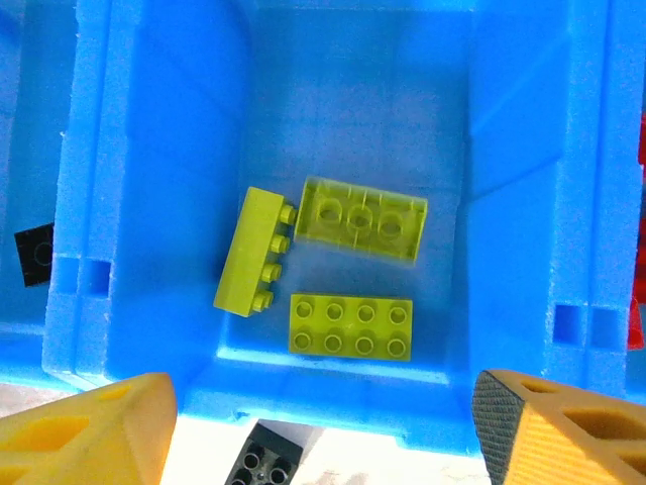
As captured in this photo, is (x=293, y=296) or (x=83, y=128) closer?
(x=83, y=128)

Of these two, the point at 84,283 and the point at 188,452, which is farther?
the point at 188,452

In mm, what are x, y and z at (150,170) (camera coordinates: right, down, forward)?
(-61, -27, 145)

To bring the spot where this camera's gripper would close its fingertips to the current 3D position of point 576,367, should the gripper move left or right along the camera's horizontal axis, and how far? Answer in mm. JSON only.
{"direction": "right", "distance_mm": 71}

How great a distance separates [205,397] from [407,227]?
5.07 inches

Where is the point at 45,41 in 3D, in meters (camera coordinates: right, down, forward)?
(-0.174, -0.129, 0.251)

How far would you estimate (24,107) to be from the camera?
0.251m

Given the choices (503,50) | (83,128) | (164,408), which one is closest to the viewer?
(164,408)

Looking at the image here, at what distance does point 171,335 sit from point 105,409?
10.2 cm

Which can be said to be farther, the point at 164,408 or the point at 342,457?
the point at 342,457

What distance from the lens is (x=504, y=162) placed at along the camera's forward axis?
0.160 meters

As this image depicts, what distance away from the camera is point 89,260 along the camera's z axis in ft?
0.420

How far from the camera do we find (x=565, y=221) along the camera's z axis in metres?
0.111

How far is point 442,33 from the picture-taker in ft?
0.738

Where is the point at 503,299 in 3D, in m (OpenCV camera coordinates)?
(0.068, 0.021, 0.146)

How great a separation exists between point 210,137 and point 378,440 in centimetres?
18.8

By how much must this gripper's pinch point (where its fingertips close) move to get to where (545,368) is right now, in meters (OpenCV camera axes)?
(0.063, 0.000, 0.018)

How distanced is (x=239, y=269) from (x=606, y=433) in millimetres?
161

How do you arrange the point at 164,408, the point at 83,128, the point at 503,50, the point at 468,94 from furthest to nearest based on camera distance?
the point at 468,94, the point at 503,50, the point at 83,128, the point at 164,408

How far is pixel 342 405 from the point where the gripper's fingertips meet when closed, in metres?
0.093

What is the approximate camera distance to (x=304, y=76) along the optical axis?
0.766 feet

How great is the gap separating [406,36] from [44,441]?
0.795ft

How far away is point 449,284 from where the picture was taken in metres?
0.220

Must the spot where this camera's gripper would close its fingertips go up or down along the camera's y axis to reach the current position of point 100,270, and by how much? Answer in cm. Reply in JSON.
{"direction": "up", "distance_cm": 2.6}

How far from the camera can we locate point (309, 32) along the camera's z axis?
233 mm

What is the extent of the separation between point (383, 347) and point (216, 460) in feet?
0.413

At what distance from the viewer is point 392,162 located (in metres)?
0.226
